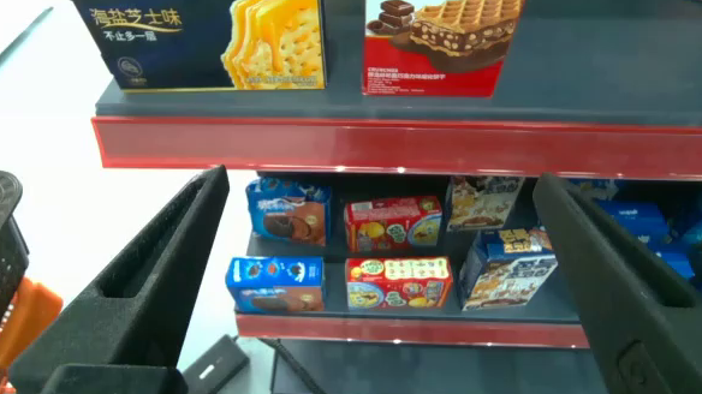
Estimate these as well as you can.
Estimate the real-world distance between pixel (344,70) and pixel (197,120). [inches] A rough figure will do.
Straight line: 5in.
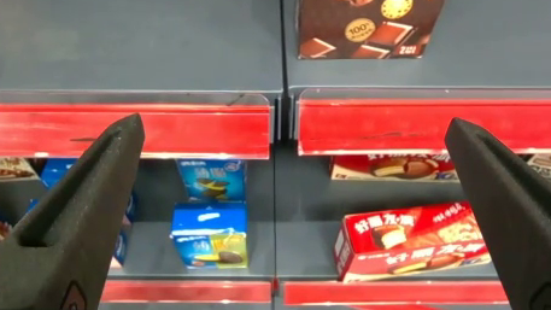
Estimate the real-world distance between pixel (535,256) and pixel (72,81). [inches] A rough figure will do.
Straight line: 11in.
